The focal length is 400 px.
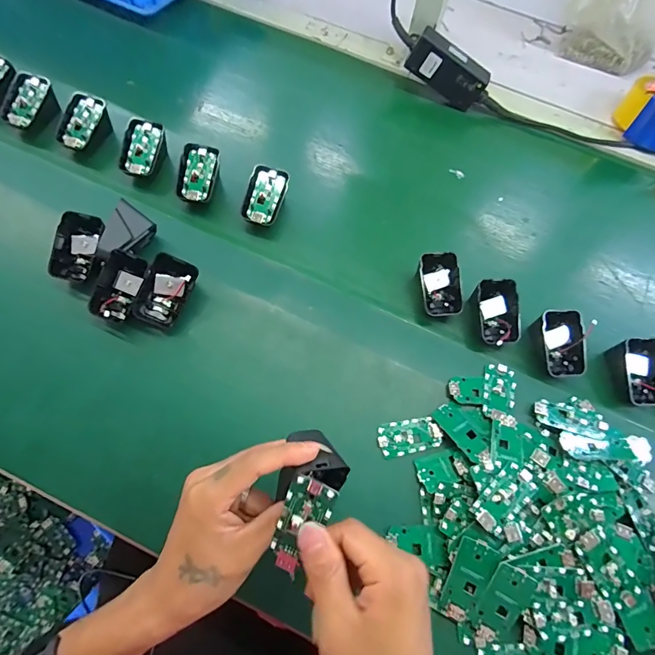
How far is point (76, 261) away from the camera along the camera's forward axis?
1.362 feet

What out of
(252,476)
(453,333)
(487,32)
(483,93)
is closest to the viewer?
(252,476)

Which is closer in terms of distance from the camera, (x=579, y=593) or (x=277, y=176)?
(x=579, y=593)

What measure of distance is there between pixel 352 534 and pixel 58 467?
10.68 inches

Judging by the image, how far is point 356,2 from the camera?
27.19 inches

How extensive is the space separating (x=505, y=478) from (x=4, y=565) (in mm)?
744

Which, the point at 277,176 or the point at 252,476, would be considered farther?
the point at 277,176

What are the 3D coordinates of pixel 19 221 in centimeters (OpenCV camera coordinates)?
(-35.3, -12.2, 45.5)

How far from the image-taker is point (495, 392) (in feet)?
1.320

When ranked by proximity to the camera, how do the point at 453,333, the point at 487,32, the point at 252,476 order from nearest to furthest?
the point at 252,476 → the point at 453,333 → the point at 487,32

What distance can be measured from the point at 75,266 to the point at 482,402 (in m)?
0.444

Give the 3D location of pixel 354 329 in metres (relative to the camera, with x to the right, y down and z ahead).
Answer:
(0.029, 0.002, 0.424)

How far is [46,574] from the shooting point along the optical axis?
0.619m

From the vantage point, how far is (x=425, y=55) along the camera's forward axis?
557 millimetres

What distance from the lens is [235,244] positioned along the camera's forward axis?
0.490m

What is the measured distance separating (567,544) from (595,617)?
57 mm

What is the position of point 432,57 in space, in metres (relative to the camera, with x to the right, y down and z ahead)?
(0.146, -0.378, 0.556)

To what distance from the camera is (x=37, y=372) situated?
377 mm

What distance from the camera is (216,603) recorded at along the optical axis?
0.849ft

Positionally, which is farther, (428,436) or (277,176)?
(277,176)

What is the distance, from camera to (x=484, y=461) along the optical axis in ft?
1.175

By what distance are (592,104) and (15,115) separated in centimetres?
83.2

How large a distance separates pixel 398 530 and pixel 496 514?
3.31 inches
